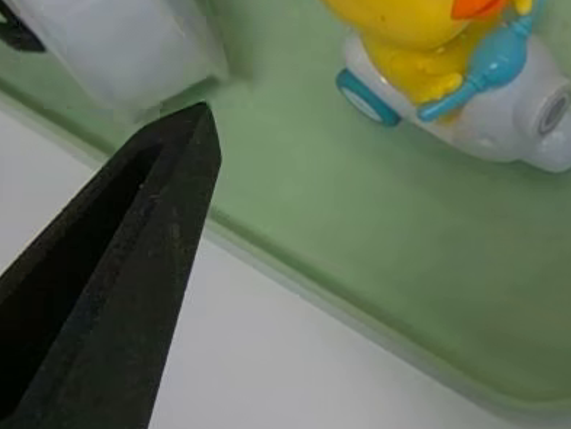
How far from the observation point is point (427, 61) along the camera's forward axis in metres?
0.271

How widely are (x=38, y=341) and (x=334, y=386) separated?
0.222 meters

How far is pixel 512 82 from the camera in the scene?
0.884ft

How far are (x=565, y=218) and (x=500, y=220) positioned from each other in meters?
0.021

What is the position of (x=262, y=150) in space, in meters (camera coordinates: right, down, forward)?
(-0.007, -0.023, 0.344)

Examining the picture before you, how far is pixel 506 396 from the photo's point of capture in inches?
11.17

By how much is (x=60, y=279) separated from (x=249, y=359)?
229 millimetres

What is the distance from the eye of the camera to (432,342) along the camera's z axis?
298 millimetres

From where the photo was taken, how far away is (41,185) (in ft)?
1.233

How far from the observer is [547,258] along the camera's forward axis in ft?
0.959

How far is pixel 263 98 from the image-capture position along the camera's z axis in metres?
0.351

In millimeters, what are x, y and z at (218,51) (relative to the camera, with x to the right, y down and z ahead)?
(-22, -57, 339)

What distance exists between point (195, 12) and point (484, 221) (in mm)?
118

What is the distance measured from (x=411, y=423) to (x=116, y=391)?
0.695ft

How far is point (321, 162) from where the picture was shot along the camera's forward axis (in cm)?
33.4

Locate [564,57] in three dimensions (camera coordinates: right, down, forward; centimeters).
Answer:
(9.6, -5.4, 31.4)

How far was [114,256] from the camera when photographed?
97 mm

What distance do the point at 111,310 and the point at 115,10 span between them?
21.0 cm
